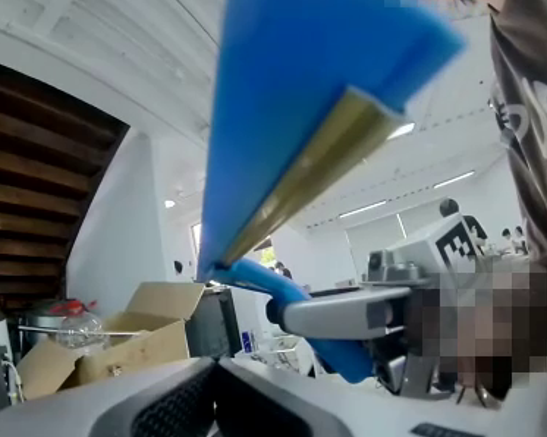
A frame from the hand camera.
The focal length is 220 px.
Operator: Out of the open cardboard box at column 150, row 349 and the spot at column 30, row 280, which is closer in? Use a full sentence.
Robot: In this photo, of the open cardboard box at column 150, row 349 and the spot at column 30, row 280, the one closer to the camera is the open cardboard box at column 150, row 349.
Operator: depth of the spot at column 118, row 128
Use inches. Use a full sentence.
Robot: The camera is separated from the spot at column 118, row 128 by 63 in.
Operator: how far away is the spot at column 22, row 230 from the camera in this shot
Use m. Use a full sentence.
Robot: From the lens, the spot at column 22, row 230 is about 1.15 m away.
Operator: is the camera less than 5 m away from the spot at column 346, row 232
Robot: No.
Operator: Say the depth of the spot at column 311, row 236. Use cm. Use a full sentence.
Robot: The estimated depth of the spot at column 311, row 236 from the camera is 710 cm.
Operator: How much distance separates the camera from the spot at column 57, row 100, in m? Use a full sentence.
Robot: In this image, the depth of the spot at column 57, row 100 is roughly 1.07 m.
